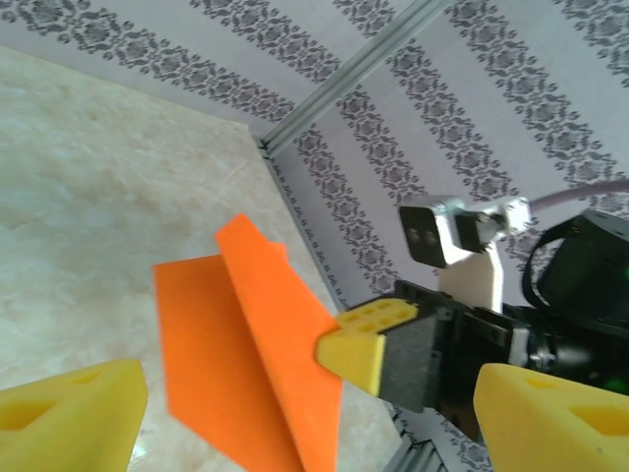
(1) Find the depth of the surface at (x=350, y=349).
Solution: About 206mm
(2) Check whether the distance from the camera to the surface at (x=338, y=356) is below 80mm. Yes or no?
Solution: No
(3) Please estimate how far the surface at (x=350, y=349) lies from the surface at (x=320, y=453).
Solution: About 69mm
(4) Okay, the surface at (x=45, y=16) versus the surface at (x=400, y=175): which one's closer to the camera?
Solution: The surface at (x=45, y=16)
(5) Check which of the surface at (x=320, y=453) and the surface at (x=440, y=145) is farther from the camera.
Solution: The surface at (x=440, y=145)
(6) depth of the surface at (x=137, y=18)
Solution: About 517mm
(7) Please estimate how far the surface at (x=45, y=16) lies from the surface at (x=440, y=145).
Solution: About 641mm
